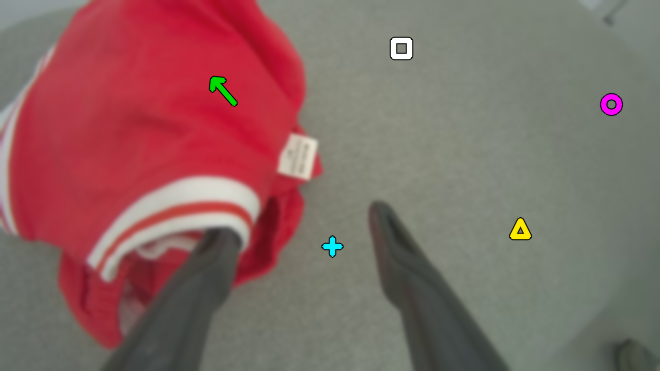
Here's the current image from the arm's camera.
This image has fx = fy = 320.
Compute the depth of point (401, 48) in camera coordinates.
29.9 cm
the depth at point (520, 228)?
24.1 cm
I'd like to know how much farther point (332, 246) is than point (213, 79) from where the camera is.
8.1 cm
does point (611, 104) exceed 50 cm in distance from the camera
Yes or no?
No
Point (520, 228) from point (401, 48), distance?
18.7 cm
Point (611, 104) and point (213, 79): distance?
43.4 cm
